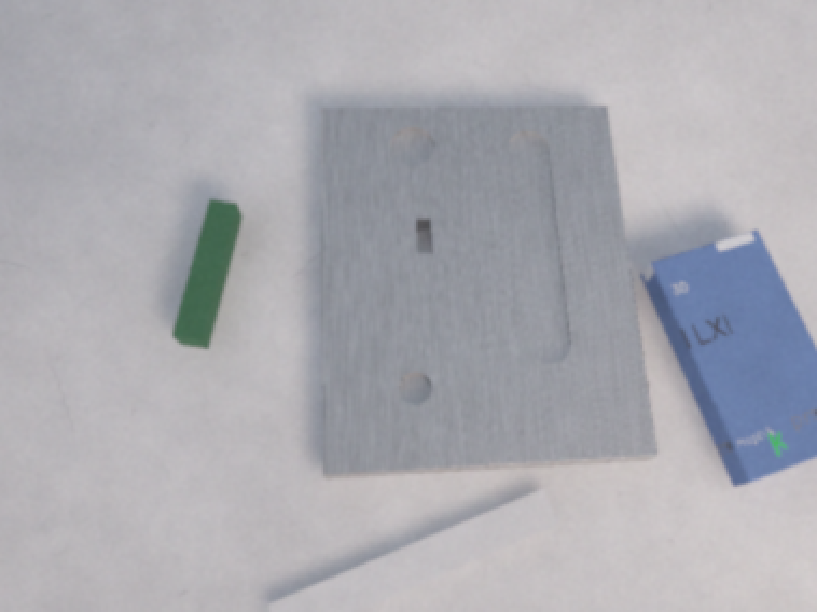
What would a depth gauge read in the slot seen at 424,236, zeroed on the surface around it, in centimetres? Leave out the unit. 1.2
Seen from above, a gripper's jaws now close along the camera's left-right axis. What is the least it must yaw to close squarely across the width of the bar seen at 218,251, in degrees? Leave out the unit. 5
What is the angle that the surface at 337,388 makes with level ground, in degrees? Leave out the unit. 0
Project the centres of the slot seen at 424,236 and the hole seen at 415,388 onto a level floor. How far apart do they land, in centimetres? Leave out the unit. 7.2
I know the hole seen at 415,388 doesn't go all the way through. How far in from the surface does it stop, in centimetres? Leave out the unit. 0.7
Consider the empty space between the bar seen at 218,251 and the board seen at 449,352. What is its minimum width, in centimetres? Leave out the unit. 3.8
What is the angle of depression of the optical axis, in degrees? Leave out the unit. 72
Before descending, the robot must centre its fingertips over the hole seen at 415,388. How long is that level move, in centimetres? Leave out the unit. 9.5
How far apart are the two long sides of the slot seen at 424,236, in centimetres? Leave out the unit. 0.7
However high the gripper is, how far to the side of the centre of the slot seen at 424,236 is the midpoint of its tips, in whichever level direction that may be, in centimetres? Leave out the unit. 16.6
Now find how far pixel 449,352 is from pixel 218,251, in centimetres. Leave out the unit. 11.2
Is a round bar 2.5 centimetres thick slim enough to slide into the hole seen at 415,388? no
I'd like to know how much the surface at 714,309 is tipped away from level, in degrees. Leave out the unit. 0
